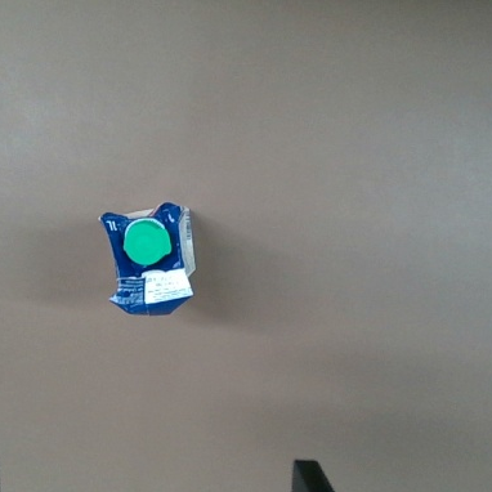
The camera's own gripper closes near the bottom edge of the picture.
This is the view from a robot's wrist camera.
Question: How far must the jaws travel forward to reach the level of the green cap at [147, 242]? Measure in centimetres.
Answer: approx. 19.8 centimetres

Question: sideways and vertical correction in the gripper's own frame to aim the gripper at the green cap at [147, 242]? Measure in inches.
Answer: left by 0.5 inches; up by 2.8 inches

